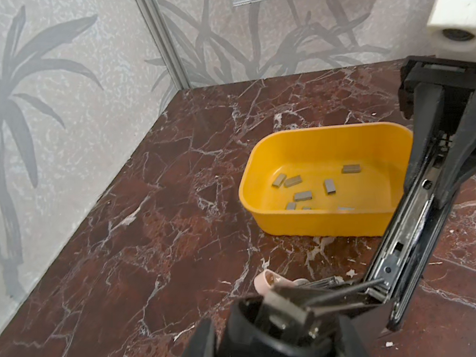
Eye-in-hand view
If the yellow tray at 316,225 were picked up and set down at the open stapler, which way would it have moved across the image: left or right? Right
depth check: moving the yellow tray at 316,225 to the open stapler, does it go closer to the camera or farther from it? Closer
